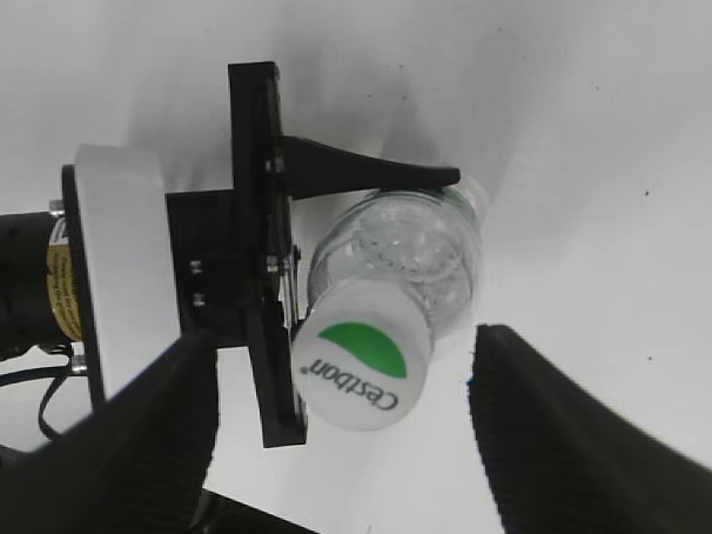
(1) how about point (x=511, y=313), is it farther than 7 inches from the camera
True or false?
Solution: True
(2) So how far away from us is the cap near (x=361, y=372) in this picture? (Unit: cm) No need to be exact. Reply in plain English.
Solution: The cap near (x=361, y=372) is at a depth of 13 centimetres.
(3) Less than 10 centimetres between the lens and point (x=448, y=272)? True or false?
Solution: False
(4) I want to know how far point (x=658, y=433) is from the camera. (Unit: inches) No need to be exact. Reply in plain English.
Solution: Relative to the camera, point (x=658, y=433) sits at a depth of 12 inches.
